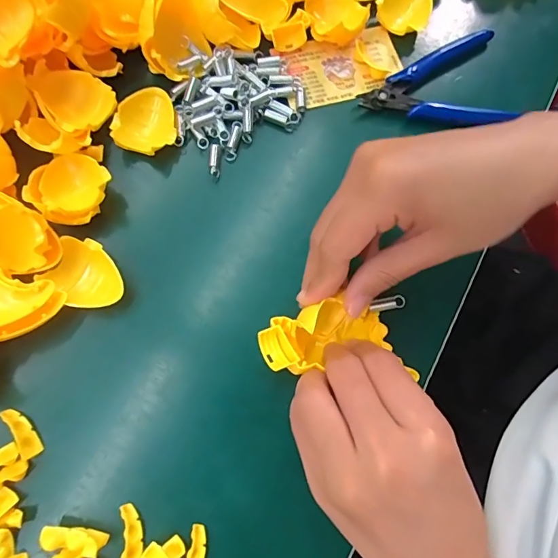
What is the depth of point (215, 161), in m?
0.27
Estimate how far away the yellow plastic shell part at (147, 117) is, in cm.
27.4
